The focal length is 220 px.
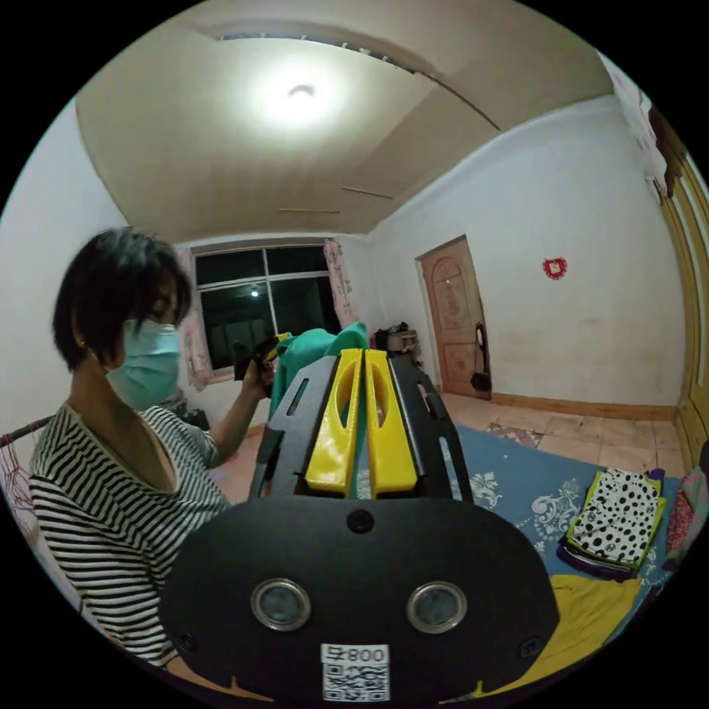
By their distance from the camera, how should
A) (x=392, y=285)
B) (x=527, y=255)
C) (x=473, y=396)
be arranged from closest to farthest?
(x=527, y=255)
(x=473, y=396)
(x=392, y=285)

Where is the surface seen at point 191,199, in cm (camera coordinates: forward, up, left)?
(162.4, 173.5, 183.6)

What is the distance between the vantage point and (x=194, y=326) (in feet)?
7.925

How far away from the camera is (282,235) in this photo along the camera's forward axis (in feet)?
10.099

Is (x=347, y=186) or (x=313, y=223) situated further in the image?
(x=313, y=223)

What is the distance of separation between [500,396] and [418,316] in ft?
5.423

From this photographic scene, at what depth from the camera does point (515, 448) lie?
833 millimetres

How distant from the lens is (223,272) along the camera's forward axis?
2.902 meters

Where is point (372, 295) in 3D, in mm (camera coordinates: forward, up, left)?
(3751, 1057, -331)

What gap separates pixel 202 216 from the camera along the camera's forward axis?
2003mm

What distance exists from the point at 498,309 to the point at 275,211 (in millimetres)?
3066

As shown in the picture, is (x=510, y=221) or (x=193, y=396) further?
(x=193, y=396)

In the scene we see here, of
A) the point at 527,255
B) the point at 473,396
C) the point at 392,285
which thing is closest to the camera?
the point at 527,255

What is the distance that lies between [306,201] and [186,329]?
2.325 metres

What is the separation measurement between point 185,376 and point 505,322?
4.062m

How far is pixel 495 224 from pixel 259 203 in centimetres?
278.8

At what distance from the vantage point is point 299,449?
0.067 meters

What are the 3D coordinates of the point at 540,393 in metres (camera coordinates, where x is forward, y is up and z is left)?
(1.763, -0.414, -1.982)

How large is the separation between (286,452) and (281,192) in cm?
292.3

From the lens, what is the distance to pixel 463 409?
237.6 cm

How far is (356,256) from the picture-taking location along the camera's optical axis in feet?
11.905

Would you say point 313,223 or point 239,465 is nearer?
point 239,465

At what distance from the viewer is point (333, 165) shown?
1.773 m
